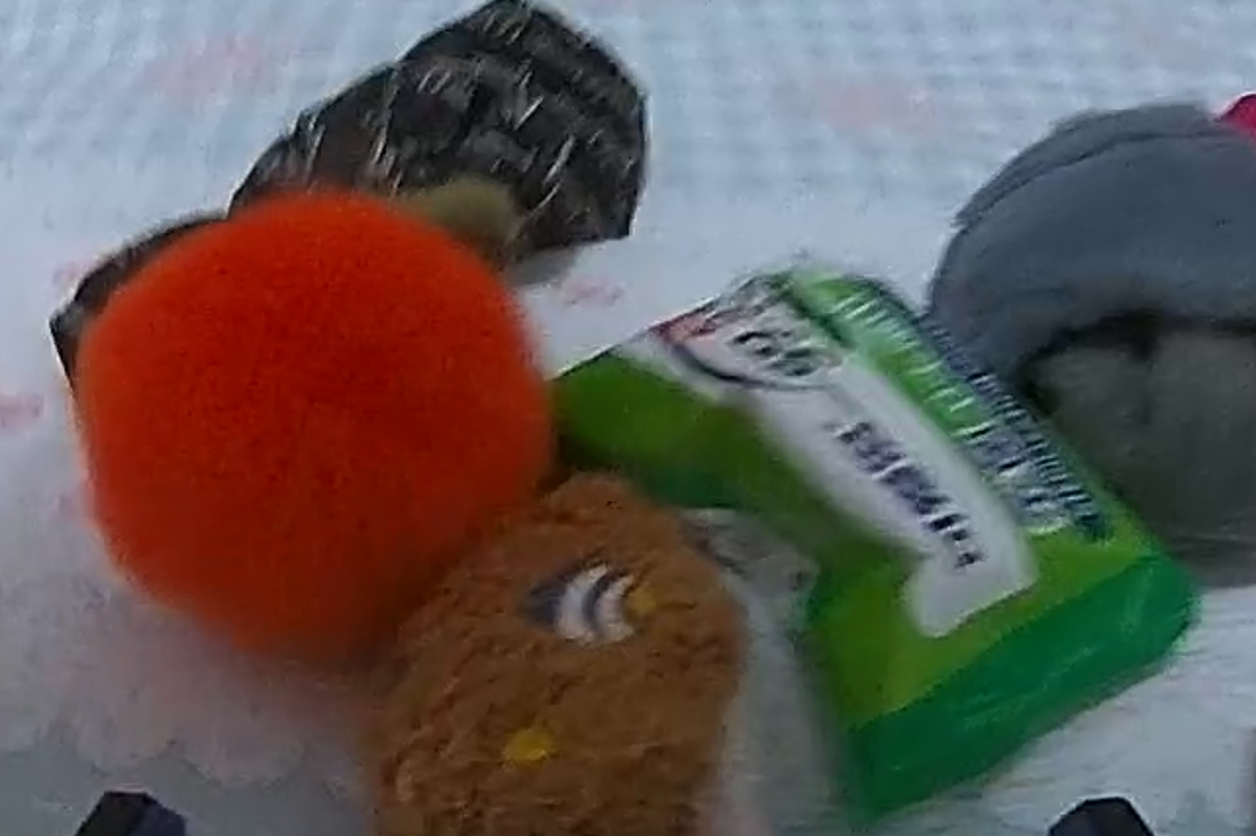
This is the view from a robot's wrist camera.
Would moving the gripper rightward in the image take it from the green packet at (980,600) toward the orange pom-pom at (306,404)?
no
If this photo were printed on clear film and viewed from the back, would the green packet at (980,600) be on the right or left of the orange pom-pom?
left
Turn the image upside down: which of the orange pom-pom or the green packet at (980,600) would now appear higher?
the green packet
